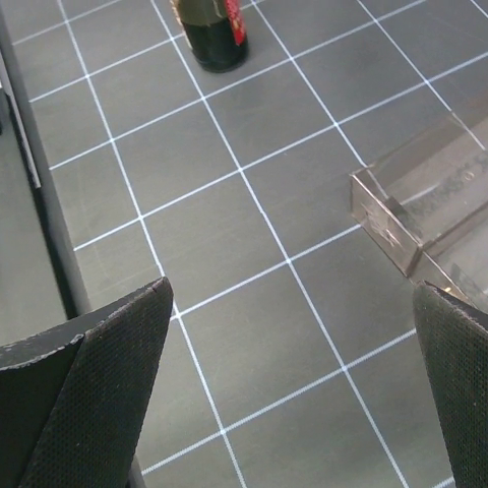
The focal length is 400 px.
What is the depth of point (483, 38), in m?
0.43
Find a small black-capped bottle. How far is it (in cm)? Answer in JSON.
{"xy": [211, 22], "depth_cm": 38.8}
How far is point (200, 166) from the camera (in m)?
0.40
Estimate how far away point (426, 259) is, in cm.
28.9
